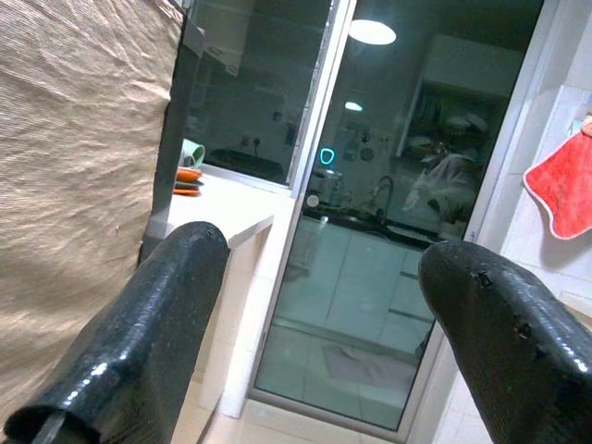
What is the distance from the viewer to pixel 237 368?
3.774ft

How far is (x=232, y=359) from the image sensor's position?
3.737 ft

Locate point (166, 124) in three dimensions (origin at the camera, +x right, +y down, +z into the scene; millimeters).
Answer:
(-152, -119, 464)

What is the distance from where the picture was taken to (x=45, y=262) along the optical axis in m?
0.325

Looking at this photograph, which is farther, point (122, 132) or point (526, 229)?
point (526, 229)

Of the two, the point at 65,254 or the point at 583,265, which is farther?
the point at 583,265

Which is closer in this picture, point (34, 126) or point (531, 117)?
point (34, 126)

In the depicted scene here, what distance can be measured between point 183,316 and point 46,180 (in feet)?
0.966

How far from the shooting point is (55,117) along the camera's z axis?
0.299 m

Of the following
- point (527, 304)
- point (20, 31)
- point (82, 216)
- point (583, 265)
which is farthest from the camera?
point (583, 265)

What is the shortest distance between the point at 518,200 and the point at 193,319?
1.150 m

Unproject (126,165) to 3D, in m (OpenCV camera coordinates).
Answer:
(-0.174, -0.060, 0.404)

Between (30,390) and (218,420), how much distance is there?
970mm

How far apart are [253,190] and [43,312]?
78.0 centimetres

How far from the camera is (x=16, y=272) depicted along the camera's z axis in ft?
0.984

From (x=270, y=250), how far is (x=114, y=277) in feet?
2.255

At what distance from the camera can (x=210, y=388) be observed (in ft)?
3.200

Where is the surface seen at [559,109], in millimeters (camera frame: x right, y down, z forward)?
(702, -294, 989)

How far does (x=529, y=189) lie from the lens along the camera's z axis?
101.1 centimetres

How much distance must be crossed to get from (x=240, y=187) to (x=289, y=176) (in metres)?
0.149

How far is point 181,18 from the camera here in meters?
0.420

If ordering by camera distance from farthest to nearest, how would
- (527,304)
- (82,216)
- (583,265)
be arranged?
(583,265) → (82,216) → (527,304)

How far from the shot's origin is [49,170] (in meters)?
0.306
